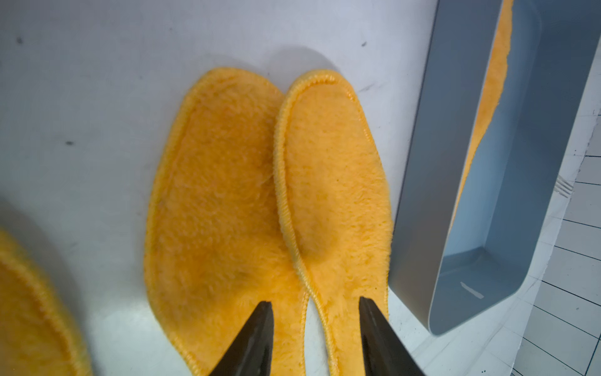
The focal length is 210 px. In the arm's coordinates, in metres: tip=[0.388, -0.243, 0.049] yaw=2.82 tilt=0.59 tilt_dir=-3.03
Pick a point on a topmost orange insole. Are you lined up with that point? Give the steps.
Topmost orange insole: at (331, 182)
Going straight down, the gripper lands at: (286, 278)
Offset right in the picture: about 0.025 m
Offset up in the picture: about 0.048 m
Picture right, in the arm's axes = (cos(yaw), sin(yaw)) = (cos(2.82), sin(2.82)) = (-0.949, 0.316)
Picture up, in the arm's axes = (-sin(yaw), cos(yaw)) = (-0.316, -0.949)
Move = offset right * picture right + offset up * picture up = 0.025 * (-0.949, 0.316) + 0.048 * (-0.316, -0.949) = (-0.039, -0.038) m
Target = tip + move = (0.388, -0.243) + (-0.039, -0.038) = (0.349, -0.281) m
Length of the move = sqrt((-0.039)^2 + (-0.038)^2) = 0.054 m
Lined up (within 0.02 m)? 0.054 >= 0.02, so no
